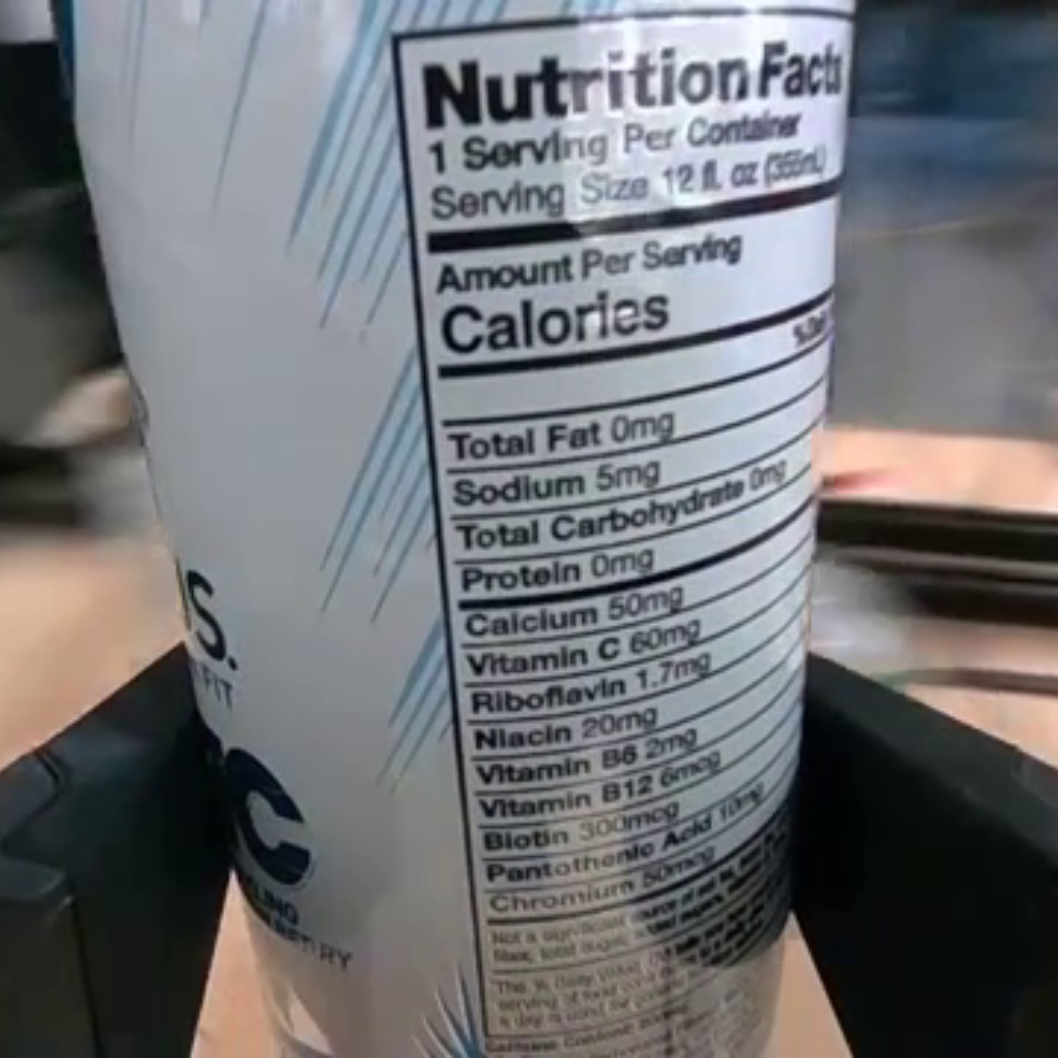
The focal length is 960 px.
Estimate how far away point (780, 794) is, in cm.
8.0
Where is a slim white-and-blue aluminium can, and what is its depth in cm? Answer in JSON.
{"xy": [471, 207], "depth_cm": 5.4}
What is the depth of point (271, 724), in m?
0.07
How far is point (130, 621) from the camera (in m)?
0.47
